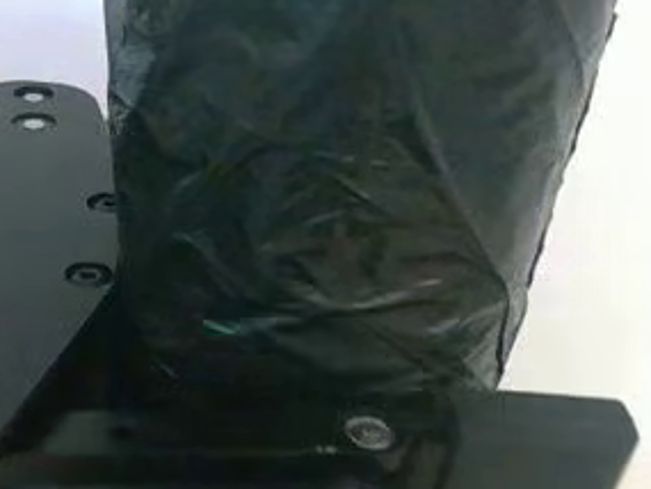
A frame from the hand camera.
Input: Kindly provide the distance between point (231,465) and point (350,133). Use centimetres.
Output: 3.3 centimeters
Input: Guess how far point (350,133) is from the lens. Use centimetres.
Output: 8.1 centimeters
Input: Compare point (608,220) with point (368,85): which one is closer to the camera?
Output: Point (368,85)
